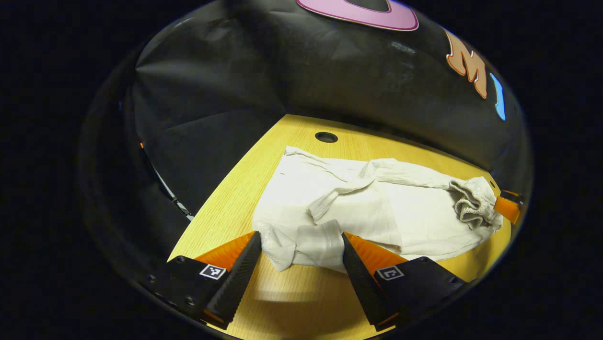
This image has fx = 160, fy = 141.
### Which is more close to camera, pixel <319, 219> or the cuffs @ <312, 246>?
the cuffs @ <312, 246>

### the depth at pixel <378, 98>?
304 millimetres

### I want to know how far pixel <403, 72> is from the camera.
220 millimetres

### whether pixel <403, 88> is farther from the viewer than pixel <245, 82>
no

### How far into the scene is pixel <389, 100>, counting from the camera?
299 millimetres

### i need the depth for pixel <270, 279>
109 millimetres

